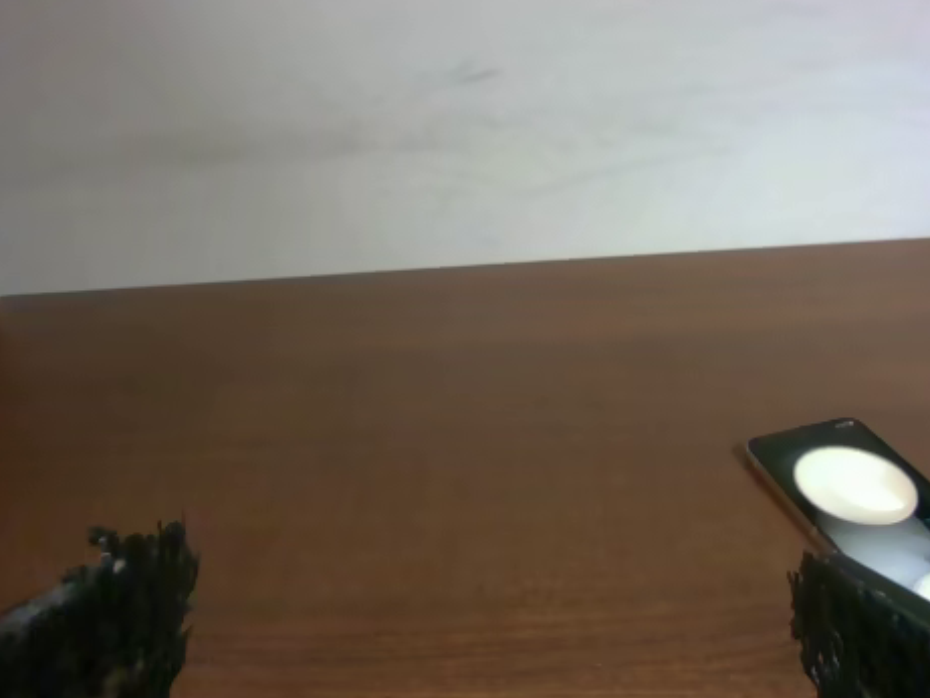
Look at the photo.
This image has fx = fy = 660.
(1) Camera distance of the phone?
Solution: roughly 31.0 cm
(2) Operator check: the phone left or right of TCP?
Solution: right
